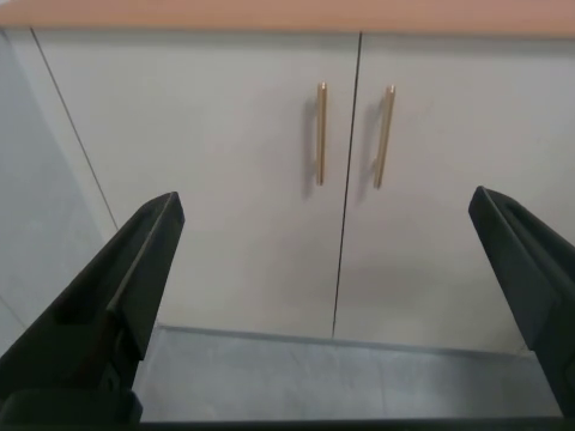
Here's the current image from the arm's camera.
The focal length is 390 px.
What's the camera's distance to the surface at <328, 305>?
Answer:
76.7 centimeters.
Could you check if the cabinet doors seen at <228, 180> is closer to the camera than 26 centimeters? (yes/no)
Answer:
no
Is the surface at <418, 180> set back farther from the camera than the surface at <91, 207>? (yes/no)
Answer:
no
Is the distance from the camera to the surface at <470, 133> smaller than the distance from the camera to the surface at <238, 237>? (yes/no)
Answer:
yes
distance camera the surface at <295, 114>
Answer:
The camera is 49.2 centimeters from the surface at <295, 114>.
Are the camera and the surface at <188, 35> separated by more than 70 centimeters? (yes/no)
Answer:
no
